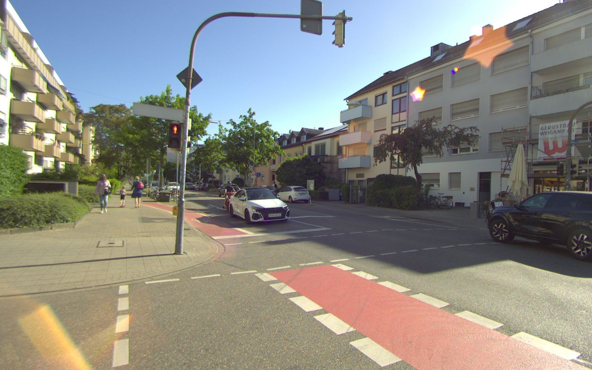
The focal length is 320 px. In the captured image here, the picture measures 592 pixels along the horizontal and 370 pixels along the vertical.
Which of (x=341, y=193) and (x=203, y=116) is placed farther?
(x=203, y=116)

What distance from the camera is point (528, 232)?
8.48m

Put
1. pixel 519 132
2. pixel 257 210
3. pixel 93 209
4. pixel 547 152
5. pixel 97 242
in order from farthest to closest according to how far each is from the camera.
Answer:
pixel 519 132 > pixel 547 152 > pixel 93 209 > pixel 257 210 > pixel 97 242

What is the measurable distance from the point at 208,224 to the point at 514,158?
17.1 meters

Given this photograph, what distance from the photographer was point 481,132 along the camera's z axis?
80.4ft

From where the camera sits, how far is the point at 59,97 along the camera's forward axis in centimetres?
3896

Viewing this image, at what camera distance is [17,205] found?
9121 mm

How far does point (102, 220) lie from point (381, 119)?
29453mm

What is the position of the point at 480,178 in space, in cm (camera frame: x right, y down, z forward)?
(1511, -50, 2583)

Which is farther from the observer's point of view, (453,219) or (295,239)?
(453,219)

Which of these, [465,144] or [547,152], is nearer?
[547,152]

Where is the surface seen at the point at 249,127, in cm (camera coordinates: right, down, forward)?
(-589, -704, 4068)

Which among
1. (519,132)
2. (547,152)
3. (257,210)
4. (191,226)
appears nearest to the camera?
(191,226)

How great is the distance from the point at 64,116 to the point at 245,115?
25.0m

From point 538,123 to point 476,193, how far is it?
8.08 metres

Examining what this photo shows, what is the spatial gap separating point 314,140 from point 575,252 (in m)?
40.0

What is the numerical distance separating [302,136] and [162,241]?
4516 cm

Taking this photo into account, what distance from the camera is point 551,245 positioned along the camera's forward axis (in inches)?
342

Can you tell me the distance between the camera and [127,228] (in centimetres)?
988

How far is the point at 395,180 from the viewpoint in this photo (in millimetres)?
25671

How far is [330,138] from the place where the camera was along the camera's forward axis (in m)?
43.0

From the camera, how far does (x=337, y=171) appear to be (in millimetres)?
42520

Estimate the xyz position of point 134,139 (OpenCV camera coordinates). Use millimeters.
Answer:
(-13609, -3669, 27419)
